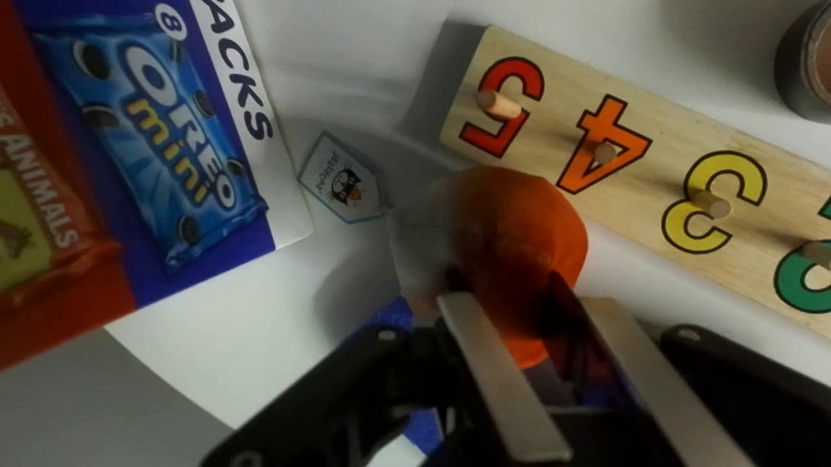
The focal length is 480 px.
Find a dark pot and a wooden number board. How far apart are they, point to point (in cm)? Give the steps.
Dark pot: at (804, 71), depth ≈ 15.7 cm
Wooden number board: at (623, 175), depth ≈ 19.6 cm
Offset across the image ≈ 5.2 cm
Depth offset = 19.6 - 15.7 = 3.9 cm
Distance = √(offset across the image² + depth offset²) = √(5.2² + 3.9²) = 6.5 cm
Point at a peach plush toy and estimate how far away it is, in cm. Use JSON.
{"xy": [528, 207], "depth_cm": 15.2}
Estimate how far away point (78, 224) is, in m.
0.150
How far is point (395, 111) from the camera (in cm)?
23.2
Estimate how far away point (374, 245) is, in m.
0.254
